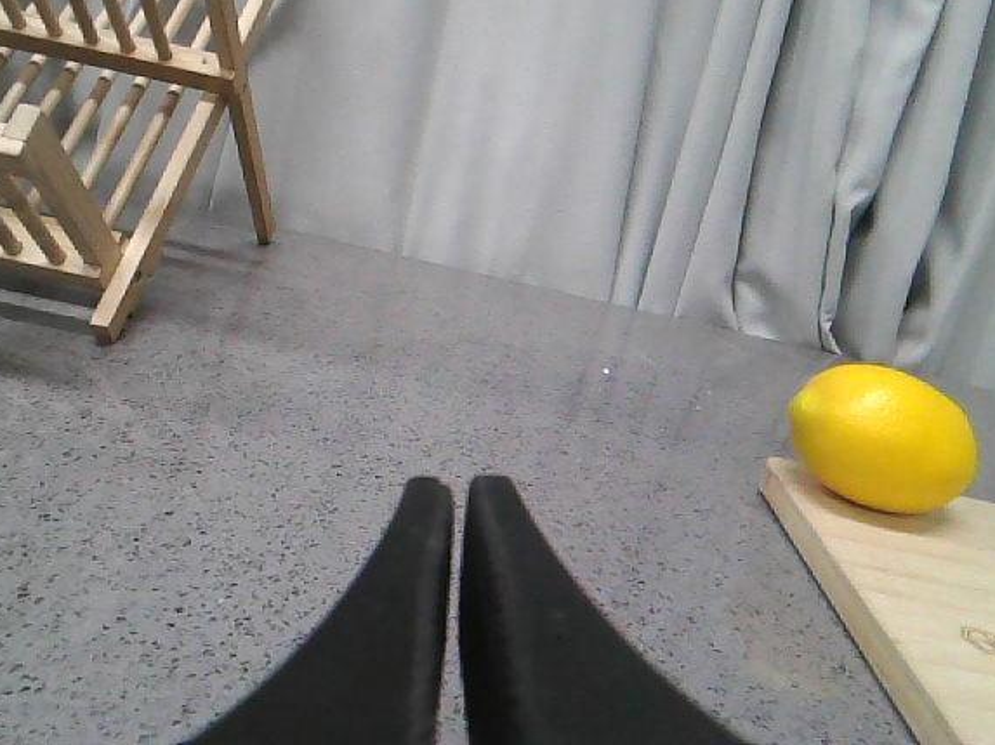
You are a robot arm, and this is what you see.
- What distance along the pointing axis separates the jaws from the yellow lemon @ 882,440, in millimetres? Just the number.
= 228
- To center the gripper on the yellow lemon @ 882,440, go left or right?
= right
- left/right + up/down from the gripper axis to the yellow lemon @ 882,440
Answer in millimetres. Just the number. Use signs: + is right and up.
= (186, -119)
